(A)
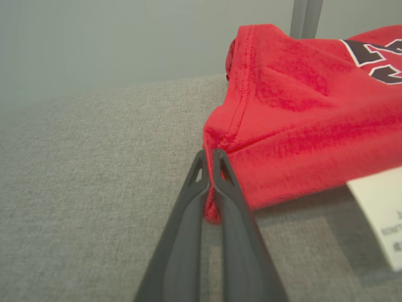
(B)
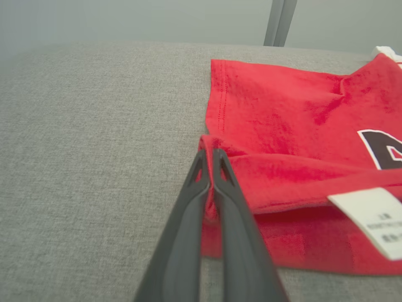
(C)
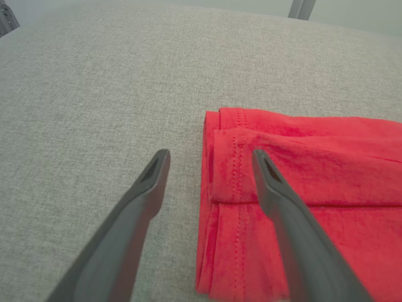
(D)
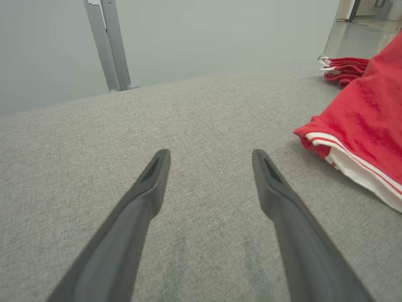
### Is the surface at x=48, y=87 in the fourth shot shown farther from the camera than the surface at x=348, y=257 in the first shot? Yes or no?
yes

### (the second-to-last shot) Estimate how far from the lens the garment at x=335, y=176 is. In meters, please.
0.116 meters

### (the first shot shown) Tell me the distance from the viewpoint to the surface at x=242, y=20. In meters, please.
0.445 meters

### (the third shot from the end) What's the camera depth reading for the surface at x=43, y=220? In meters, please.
0.131 meters

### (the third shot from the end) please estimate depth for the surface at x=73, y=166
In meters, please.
0.156 meters

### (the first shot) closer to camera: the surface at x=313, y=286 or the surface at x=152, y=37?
the surface at x=313, y=286

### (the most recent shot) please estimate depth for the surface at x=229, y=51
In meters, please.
0.766 meters

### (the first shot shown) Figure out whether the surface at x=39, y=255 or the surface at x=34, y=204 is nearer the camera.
the surface at x=39, y=255

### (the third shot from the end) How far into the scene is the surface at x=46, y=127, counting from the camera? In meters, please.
0.184 meters

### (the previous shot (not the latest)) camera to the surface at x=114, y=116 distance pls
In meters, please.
0.164 meters

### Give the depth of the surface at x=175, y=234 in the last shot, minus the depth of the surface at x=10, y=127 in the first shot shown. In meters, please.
-0.069 meters

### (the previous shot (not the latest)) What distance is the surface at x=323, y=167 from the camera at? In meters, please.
0.116 meters

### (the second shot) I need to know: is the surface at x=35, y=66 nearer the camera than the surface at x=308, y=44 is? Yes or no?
yes

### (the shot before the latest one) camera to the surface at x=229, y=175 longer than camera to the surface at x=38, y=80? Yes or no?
no

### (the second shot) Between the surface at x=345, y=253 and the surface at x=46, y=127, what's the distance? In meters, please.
0.251 meters

